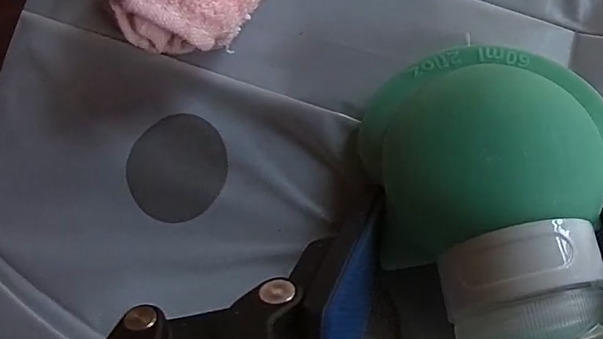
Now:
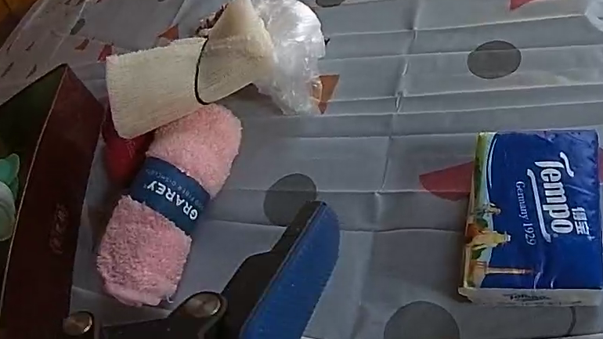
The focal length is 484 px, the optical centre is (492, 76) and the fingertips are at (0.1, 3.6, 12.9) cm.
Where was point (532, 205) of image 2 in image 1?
out of view
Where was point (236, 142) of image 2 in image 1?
out of view
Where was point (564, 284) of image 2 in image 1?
out of view
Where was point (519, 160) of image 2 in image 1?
out of view
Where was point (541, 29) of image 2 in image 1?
out of view
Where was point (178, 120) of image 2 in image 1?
out of view
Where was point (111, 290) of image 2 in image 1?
[135, 4]
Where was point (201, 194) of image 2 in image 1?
out of view
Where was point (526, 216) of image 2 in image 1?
out of view
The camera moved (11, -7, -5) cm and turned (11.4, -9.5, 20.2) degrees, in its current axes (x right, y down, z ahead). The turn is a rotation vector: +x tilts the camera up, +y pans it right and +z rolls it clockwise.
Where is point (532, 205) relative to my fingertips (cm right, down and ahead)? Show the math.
In image 1: out of view, so can't triangulate
Depth by eye ~ 18.5 cm
Right of the camera ~ 1.6 cm
Down from the camera ~ 5.1 cm
Offset = (right, down, depth) - fingertips = (1.6, 5.1, 18.5) - (0.1, 3.6, 12.9) = (1.5, 1.5, 5.6) cm
Between the fingers? no
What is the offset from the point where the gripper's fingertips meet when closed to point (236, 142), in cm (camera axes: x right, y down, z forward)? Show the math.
In image 1: out of view, so can't triangulate
Depth by eye ~ 24.3 cm
Right of the camera ~ -14.4 cm
Down from the camera ~ 3.7 cm
Offset = (right, down, depth) - fingertips = (-14.4, 3.7, 24.3) - (0.1, 3.6, 12.9) = (-14.5, 0.1, 11.4) cm
Between the fingers? no
